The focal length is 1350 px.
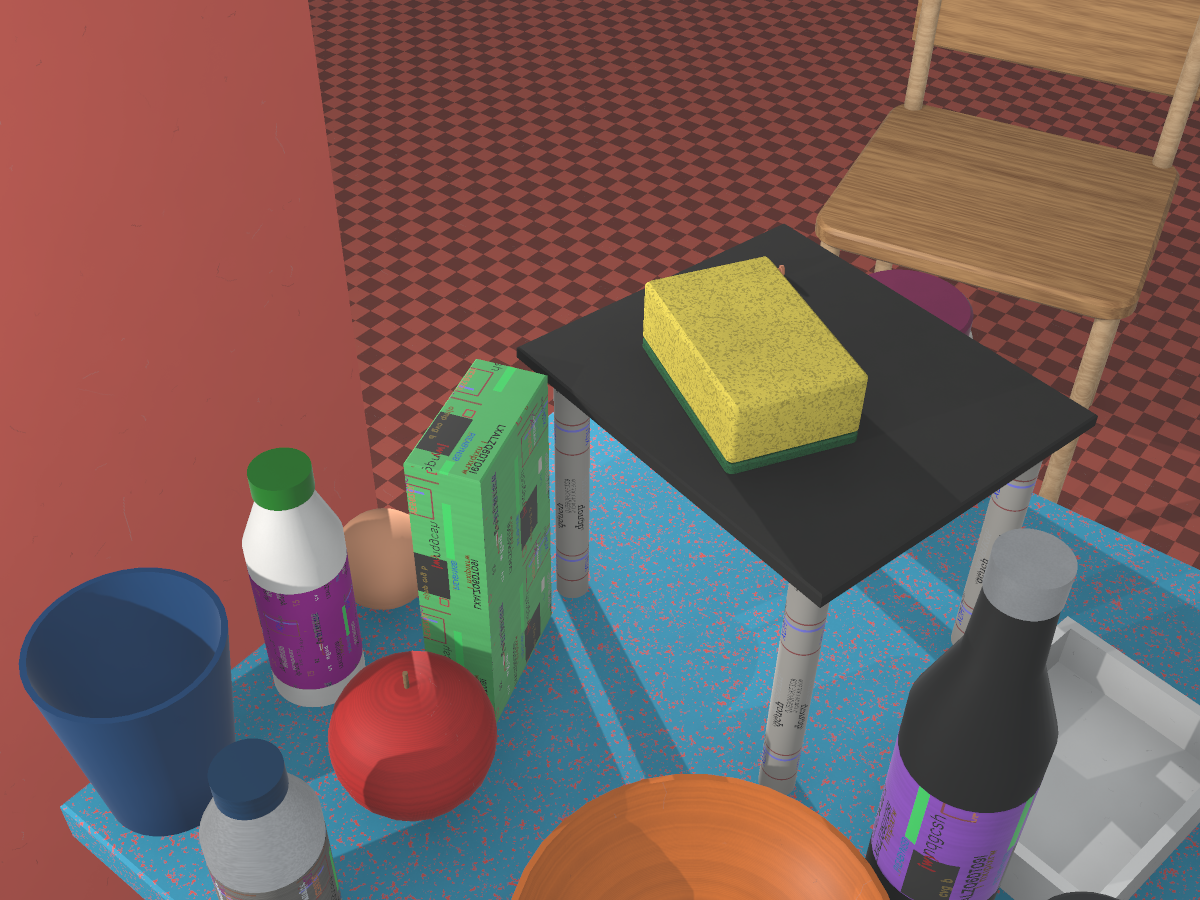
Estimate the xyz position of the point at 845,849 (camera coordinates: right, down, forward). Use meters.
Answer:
(0.111, 0.180, 0.609)

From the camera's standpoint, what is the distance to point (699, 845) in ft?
2.09

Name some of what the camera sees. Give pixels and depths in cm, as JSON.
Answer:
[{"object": "box", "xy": [484, 525], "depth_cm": 60.9}, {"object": "cup", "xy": [133, 669], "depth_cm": 66.8}]

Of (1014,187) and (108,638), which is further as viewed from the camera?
(1014,187)

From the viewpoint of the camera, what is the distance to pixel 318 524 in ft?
2.12

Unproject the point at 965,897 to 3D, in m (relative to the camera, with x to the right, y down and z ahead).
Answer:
(0.158, 0.193, 0.582)

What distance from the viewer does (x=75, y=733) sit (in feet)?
1.91

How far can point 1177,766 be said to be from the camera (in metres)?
0.69

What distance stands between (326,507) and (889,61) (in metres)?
2.89

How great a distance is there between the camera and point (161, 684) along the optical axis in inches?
26.73

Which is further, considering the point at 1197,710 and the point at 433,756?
the point at 1197,710

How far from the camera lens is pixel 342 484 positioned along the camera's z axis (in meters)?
1.35

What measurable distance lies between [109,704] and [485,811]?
19.3 centimetres

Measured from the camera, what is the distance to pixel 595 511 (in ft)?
2.71

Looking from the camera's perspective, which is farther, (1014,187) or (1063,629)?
(1014,187)

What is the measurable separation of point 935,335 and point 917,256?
118.1 cm

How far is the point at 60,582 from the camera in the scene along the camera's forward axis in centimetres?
109.8

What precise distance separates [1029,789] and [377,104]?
276.9 cm
